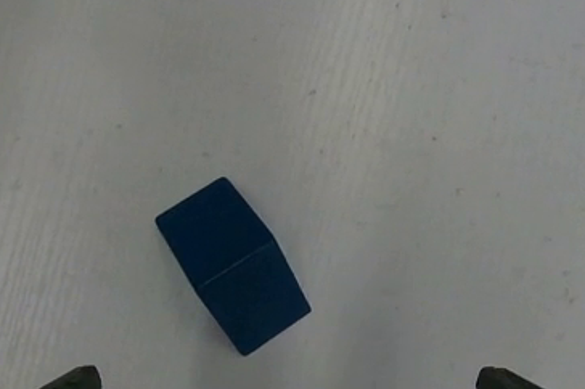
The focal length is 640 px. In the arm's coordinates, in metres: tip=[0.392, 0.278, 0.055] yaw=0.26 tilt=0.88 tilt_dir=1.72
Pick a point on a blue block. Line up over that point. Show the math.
Blue block: at (227, 251)
Where the gripper would land: (267, 335)
Offset right in the picture ≈ -0.014 m
Offset up in the picture ≈ 0.028 m
Picture right, in the arm's axes = (cos(yaw), sin(yaw)) = (cos(0.26), sin(0.26)) = (0.966, 0.257)
Picture up, in the arm's axes = (-sin(yaw), cos(yaw)) = (-0.257, 0.966)
Move = offset right · picture right + offset up · picture up = -0.014 · (0.966, 0.257) + 0.028 · (-0.257, 0.966) = (-0.021, 0.023) m
Target = tip + move = (0.392, 0.278) + (-0.021, 0.023) = (0.371, 0.301) m
Length of the move = √((-0.021)² + 0.023²) = 0.031 m
Lined up to begin with (within 0.02 m)? 0.031 ≥ 0.02, so no
